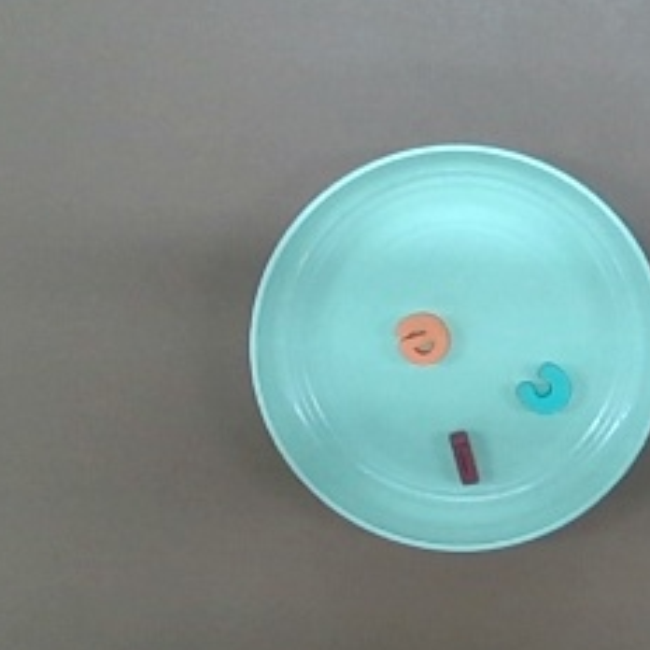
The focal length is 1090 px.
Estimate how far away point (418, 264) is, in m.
0.526
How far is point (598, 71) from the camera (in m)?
0.511
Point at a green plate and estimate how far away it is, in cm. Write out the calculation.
Position in the image: (483, 239)
Edges: (458, 147), (458, 550)
Apparent span = 550 − 147 = 403 px
Physical span ≈ 19.6 cm
Depth = focal length × physical span / apparent span = 1090 × 19.6 / 403 = 53.0 cm
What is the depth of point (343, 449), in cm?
53.9
